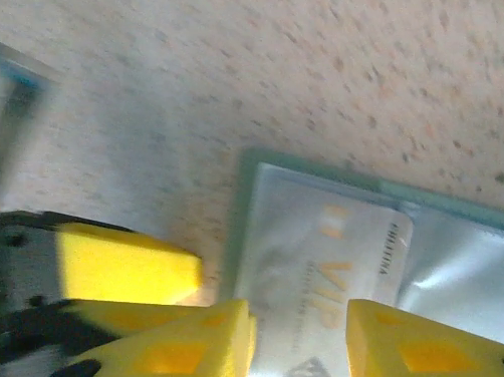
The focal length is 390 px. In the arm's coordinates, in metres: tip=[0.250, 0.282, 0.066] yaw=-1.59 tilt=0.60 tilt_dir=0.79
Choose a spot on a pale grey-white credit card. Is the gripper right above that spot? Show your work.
Pale grey-white credit card: at (322, 248)
Where the gripper would land: (367, 256)
Offset right in the picture ≈ -0.018 m
Offset up in the picture ≈ 0.002 m
Picture right, in the arm's axes = (cos(yaw), sin(yaw)) = (cos(-1.59), sin(-1.59)) = (-0.019, -1.000)
Picture up, in the arm's axes = (-sin(yaw), cos(yaw)) = (1.000, -0.019)
Move = offset right * picture right + offset up * picture up = -0.018 * (-0.019, -1.000) + 0.002 * (1.000, -0.019) = (0.002, 0.018) m
Target = tip + move = (0.250, 0.282) + (0.002, 0.018) = (0.252, 0.300) m
Length of the move = sqrt(0.002^2 + 0.018^2) = 0.018 m
Lined up (within 0.02 m)? 0.018 < 0.02, so yes
